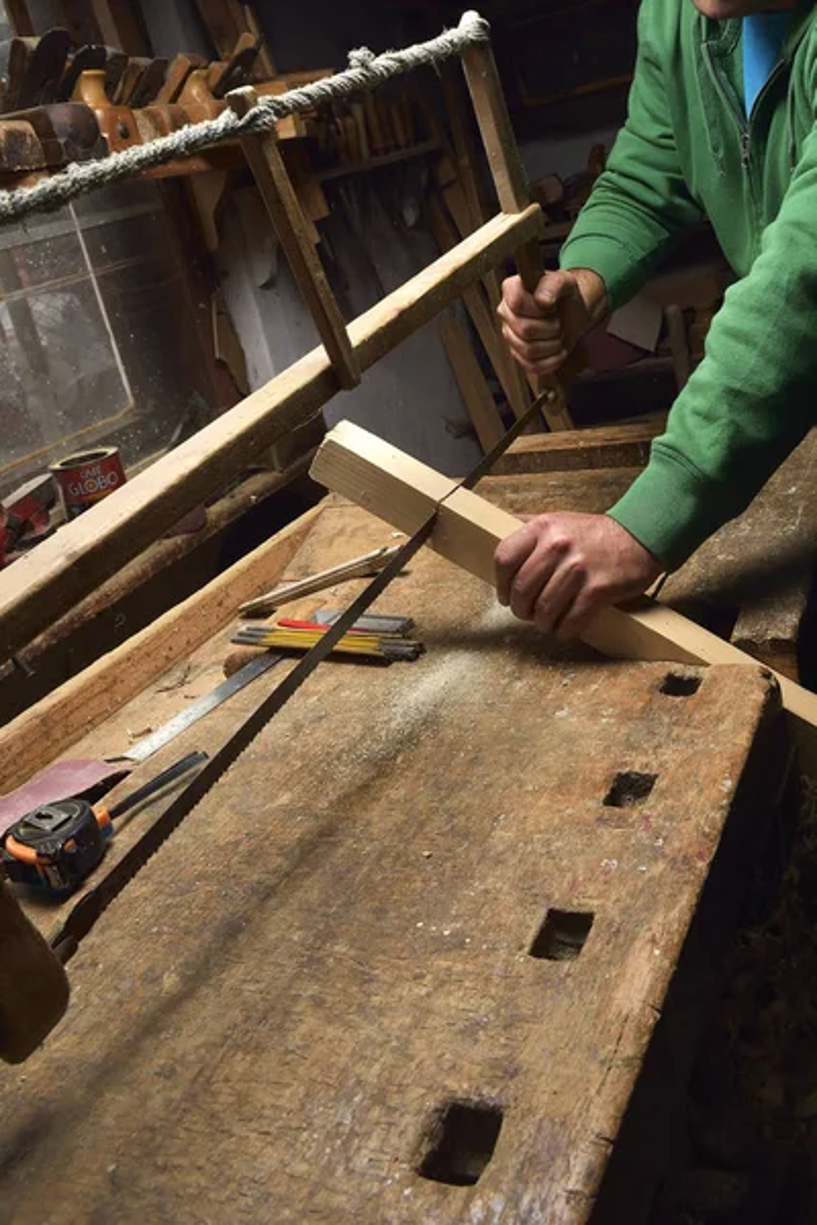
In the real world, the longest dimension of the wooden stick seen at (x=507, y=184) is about thirty-four centimetres.
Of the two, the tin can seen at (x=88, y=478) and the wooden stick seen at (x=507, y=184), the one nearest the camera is the wooden stick.
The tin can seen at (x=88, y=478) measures seven centimetres across.
